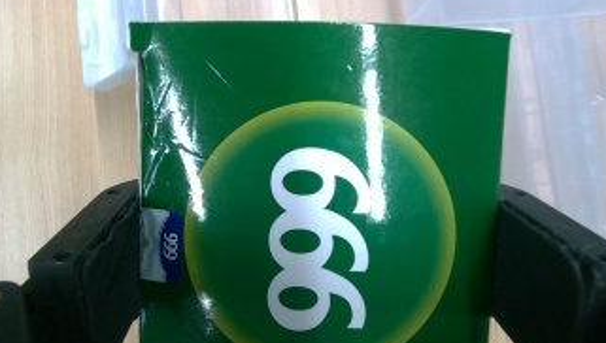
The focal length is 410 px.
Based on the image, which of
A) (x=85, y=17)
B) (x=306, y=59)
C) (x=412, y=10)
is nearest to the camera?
(x=306, y=59)

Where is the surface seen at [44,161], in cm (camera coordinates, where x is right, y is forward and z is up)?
(-16.9, 25.4, 0.7)

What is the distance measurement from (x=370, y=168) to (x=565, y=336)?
0.139ft

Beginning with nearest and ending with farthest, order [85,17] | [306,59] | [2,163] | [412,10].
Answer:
[306,59] → [85,17] → [2,163] → [412,10]

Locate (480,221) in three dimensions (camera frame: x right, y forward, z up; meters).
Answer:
(0.036, 0.086, -0.010)

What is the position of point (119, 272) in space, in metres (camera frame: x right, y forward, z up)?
(-0.034, 0.073, -0.019)

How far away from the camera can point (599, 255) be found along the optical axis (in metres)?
0.068

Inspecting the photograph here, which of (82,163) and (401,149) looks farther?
(82,163)

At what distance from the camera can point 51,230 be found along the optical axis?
0.824 ft

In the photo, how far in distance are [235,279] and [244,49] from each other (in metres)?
0.046

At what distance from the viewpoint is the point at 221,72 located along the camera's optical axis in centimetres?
7.9

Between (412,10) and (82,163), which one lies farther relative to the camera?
(412,10)

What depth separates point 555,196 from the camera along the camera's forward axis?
1.000 ft

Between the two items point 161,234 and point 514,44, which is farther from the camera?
point 514,44

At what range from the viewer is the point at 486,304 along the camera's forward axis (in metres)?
0.088

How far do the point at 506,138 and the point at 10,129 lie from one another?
0.339 m

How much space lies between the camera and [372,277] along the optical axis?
8.4cm

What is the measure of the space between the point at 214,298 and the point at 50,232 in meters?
0.223

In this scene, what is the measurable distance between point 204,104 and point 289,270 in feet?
0.122

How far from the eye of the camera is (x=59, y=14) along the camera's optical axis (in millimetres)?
263

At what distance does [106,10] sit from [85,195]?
0.389 feet

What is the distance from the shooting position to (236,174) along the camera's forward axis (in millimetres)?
80

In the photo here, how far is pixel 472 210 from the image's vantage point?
85 mm
